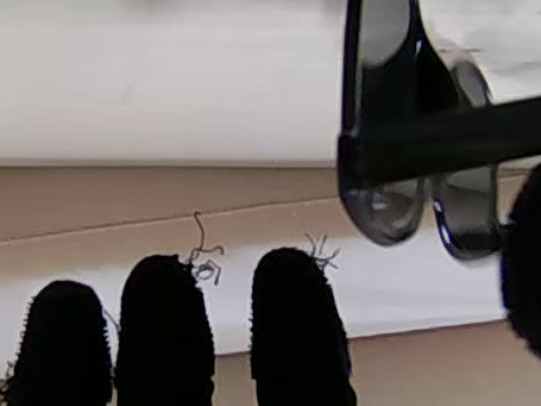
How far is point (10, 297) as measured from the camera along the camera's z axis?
1.026 feet

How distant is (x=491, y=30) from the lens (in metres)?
0.155

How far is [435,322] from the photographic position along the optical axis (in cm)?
34.0

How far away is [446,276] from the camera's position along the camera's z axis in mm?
344

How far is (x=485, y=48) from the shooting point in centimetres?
16.4

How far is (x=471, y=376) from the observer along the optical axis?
1.114 ft

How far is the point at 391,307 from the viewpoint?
13.26 inches

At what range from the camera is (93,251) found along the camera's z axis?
0.327 m
